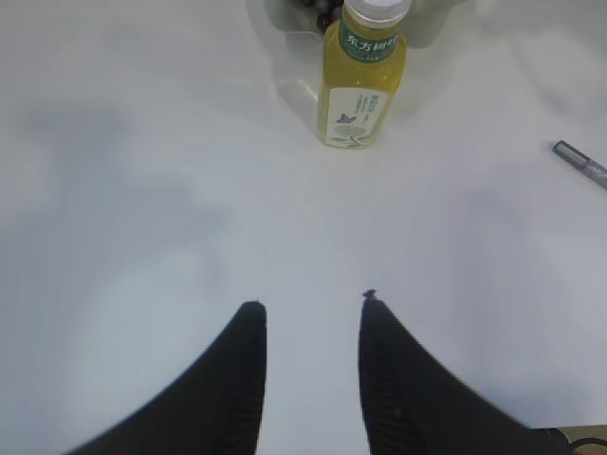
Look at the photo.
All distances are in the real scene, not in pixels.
A straight line from the spot at (415, 127) to the spot at (347, 405) would be two hundred seventy-two millimetres long.
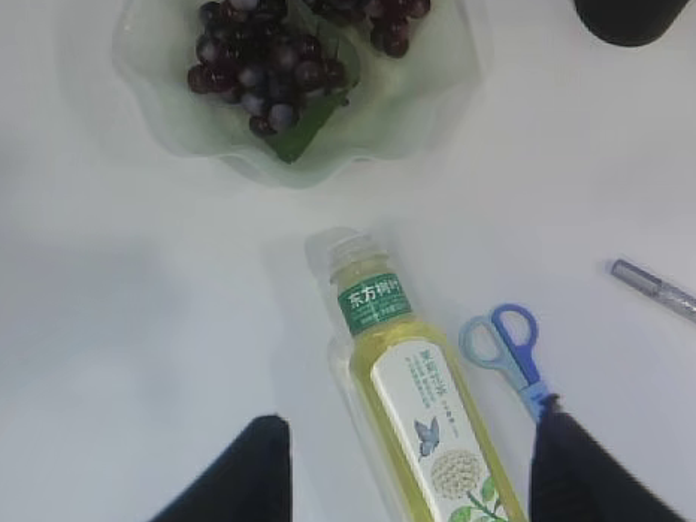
A straight line from the spot at (327, 5) to the spot at (350, 192) would be one hundred twenty-eight millimetres long.
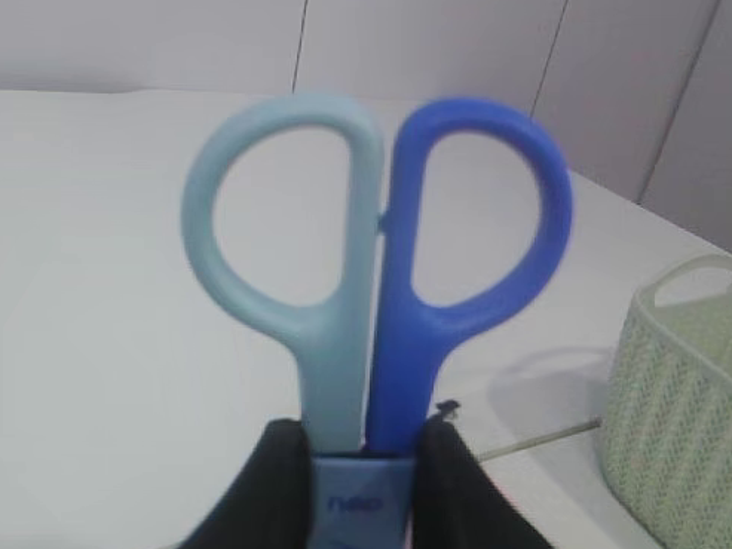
A straight line from the spot at (198, 545) to the spot at (655, 509) would be two hundred eighty-seven millimetres long.
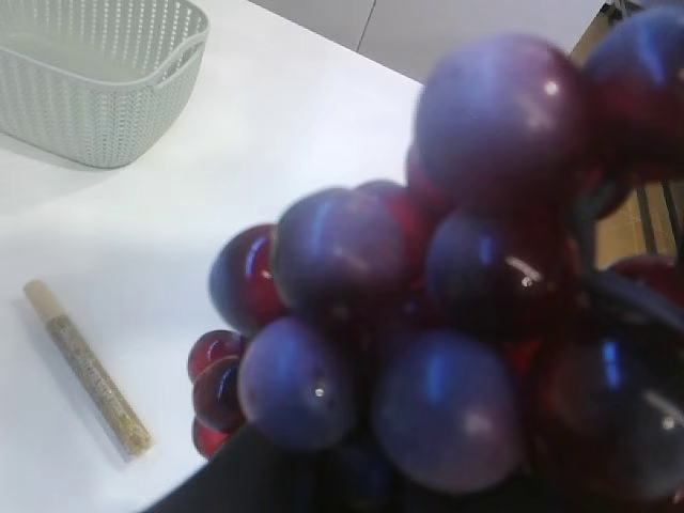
A straight line from the spot at (431, 32) to the spot at (441, 40) would be twenty-six millimetres long.
